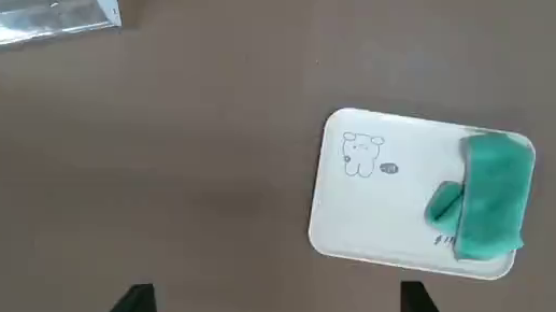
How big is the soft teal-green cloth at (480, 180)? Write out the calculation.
Actual size ≈ 18.2 cm
Edge pixels: (469, 259), (487, 133)
Size in pixels = √((487 - 469)² + (259 - 133)²) = 127 px
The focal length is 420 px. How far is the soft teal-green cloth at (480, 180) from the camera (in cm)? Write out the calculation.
Distance = focal length · actual size / size in pixels = 420 · 18.2 / 127 = 60.2 cm
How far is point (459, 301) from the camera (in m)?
0.624
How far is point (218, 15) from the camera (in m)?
0.601
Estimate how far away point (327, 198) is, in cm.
61.8
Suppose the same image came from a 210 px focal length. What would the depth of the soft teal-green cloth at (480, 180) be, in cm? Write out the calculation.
Distance = focal length · actual size / size in pixels = 210 · 18.2 / 127 = 30.1 cm
